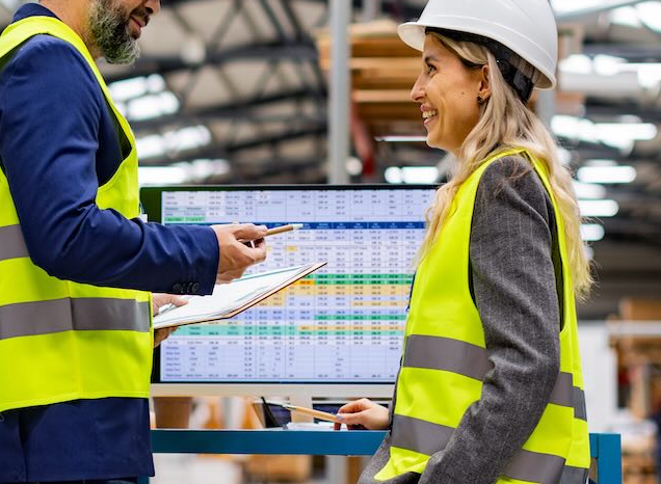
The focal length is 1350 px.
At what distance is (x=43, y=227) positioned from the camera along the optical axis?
224cm

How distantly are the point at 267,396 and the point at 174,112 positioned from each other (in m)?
22.6

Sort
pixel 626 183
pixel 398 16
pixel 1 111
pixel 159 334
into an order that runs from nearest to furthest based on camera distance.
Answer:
pixel 1 111
pixel 159 334
pixel 398 16
pixel 626 183

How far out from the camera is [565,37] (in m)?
7.83

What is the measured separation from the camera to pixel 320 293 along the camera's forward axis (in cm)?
364

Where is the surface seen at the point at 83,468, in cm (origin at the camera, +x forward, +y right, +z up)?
(226, -41, -38)

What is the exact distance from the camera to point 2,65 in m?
2.37

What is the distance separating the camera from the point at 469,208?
2.39m

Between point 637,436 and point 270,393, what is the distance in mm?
18927

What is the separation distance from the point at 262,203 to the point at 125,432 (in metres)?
1.41

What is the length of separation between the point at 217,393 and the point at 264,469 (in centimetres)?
2436

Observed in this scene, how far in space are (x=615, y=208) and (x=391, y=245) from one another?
31633mm

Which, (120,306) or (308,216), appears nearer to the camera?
(120,306)

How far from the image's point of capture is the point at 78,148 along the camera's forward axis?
2290 mm

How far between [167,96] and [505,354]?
24456 mm

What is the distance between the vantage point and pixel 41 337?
2322 mm

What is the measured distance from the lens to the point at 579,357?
2.51 metres

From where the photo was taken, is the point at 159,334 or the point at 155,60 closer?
the point at 159,334

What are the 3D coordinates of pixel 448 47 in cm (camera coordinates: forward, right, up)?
(253, 22, 37)

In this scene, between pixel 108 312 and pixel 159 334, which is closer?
pixel 108 312

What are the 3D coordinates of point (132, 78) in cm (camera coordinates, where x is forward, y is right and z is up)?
(2434, -360, 297)

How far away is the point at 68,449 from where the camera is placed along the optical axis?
7.44 ft

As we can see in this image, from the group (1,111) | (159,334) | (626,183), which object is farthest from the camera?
(626,183)
